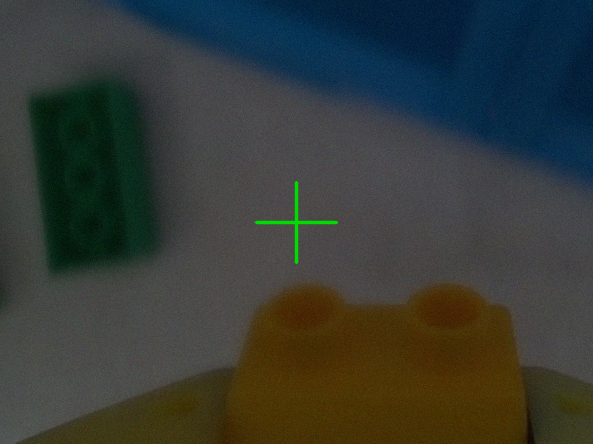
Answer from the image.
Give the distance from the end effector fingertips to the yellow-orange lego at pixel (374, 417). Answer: I'd put it at 0.7 inches.
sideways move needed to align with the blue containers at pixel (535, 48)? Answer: Around 1.4 inches right.
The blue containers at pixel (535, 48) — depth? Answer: I'd say 6.3 inches.
